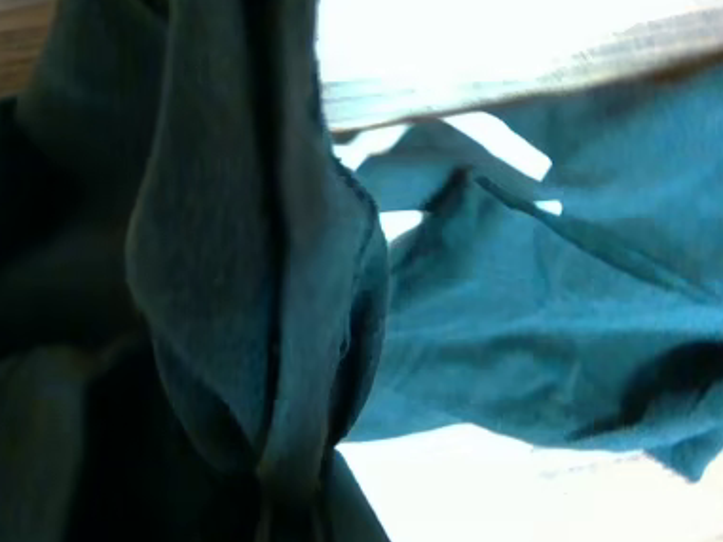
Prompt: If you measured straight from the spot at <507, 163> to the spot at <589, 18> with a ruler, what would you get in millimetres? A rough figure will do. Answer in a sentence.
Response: distance from the spot at <507, 163> to the spot at <589, 18> is roughly 60 mm

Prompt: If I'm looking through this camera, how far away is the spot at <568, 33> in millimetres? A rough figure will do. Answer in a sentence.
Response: The spot at <568, 33> appears at a camera distance of 234 mm.

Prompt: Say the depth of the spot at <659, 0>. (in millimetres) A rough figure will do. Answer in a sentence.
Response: The spot at <659, 0> appears at a camera distance of 233 mm.

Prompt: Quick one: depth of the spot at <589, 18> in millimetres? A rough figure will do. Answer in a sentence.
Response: Relative to the camera, the spot at <589, 18> sits at a depth of 232 mm.

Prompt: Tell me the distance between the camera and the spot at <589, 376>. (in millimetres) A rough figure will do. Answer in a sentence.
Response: The camera sees the spot at <589, 376> at a depth of 283 mm.

